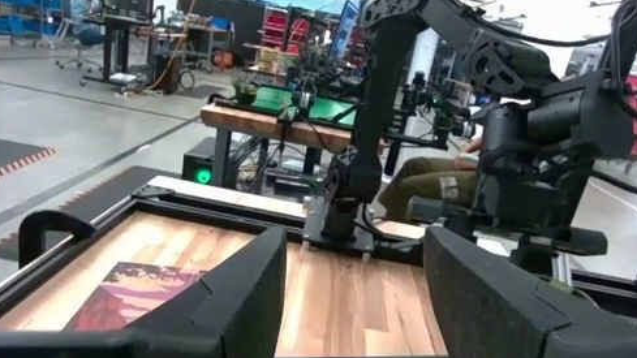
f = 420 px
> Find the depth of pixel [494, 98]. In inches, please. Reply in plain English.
Pixel [494, 98] lies at roughly 16.8 in from the camera.
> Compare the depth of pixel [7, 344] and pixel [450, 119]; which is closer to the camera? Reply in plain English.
Between pixel [7, 344] and pixel [450, 119], the one more in the foreground is pixel [7, 344].
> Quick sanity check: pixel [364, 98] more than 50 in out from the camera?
No
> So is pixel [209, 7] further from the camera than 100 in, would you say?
Yes
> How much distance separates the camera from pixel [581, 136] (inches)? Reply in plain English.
In camera coordinates, pixel [581, 136] has a depth of 14.0 in.
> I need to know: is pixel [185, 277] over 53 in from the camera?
No
